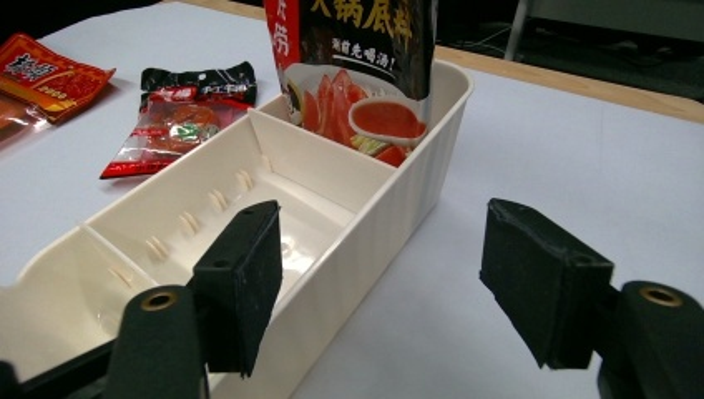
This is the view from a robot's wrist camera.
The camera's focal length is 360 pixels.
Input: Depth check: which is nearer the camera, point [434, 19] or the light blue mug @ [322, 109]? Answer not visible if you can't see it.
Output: not visible
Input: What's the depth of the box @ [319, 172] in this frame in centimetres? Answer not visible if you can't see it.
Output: Around 25 cm.
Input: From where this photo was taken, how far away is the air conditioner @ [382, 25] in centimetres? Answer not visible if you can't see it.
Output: not visible
